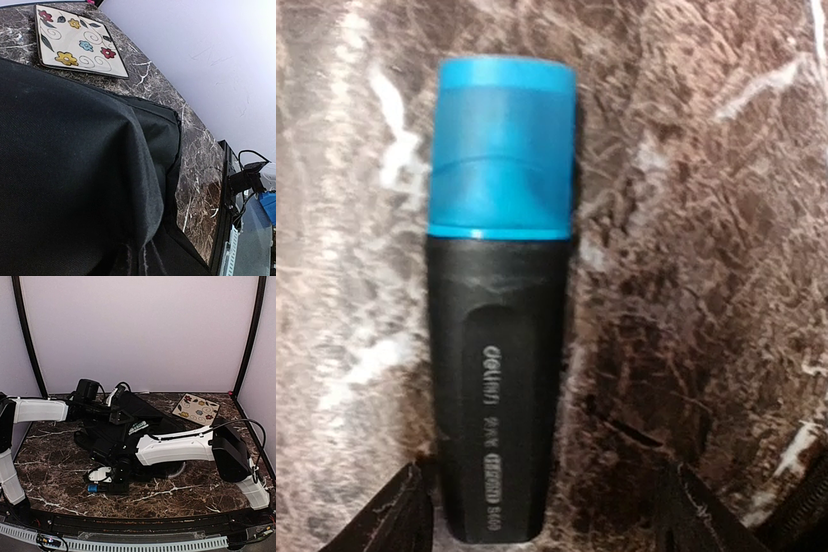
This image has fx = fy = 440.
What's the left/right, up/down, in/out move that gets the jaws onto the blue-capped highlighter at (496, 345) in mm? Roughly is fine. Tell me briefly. Approximately 9mm left, 40mm up and 3mm forward.
